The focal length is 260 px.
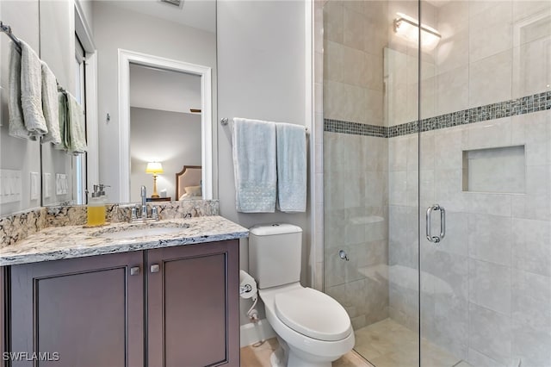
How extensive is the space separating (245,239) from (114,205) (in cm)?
80

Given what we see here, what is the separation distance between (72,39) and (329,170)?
1731 mm

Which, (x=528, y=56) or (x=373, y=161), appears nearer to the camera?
(x=528, y=56)

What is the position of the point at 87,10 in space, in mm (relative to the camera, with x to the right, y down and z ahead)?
(-1006, -923, 1367)

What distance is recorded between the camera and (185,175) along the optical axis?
62.1 inches

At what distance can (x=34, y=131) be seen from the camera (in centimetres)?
96

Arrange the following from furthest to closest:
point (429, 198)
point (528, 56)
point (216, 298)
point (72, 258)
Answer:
1. point (429, 198)
2. point (528, 56)
3. point (216, 298)
4. point (72, 258)

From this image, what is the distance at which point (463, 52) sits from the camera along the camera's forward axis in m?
1.74

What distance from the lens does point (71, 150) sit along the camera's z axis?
1271 mm

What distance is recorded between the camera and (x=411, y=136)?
198 centimetres

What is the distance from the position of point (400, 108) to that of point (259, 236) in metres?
1.48

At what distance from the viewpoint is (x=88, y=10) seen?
1.37m

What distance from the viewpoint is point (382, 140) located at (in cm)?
207

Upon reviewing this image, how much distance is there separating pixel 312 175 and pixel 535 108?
1319 mm

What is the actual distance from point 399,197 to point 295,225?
858mm

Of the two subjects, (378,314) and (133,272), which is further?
(378,314)

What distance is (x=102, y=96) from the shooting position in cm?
140

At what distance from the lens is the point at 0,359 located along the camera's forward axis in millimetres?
812

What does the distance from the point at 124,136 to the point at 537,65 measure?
2327mm

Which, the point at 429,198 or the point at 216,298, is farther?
the point at 429,198

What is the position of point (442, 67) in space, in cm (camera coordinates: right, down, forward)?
(120, -83, 184)

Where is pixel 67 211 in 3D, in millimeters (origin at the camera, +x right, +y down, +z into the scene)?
(-1055, 142, 1297)

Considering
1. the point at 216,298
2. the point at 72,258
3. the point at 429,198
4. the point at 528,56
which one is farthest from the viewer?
the point at 429,198
